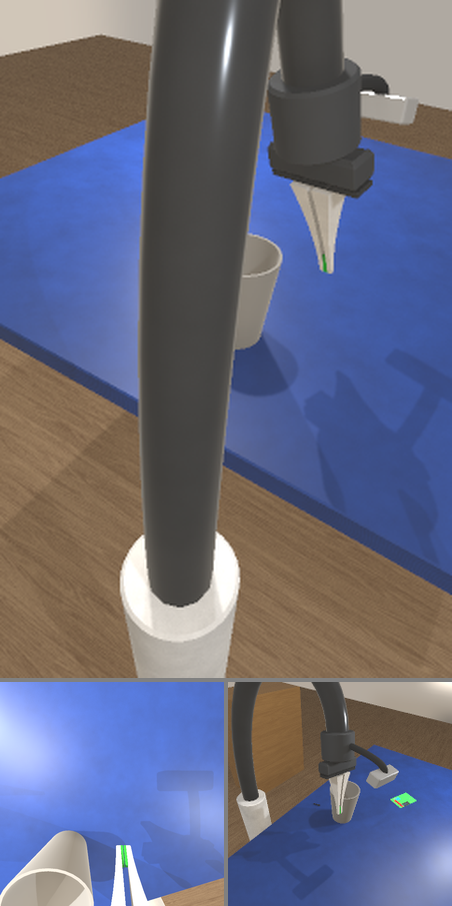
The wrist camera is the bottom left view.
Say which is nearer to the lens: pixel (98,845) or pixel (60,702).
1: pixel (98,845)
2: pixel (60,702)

2

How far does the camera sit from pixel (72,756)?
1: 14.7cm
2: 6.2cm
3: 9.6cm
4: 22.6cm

4

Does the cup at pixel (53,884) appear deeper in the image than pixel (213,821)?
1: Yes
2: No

2

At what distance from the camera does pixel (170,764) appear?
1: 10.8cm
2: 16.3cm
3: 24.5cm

3

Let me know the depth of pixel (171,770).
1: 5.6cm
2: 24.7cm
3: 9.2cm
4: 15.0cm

2

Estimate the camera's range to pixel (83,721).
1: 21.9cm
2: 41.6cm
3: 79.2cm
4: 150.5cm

1

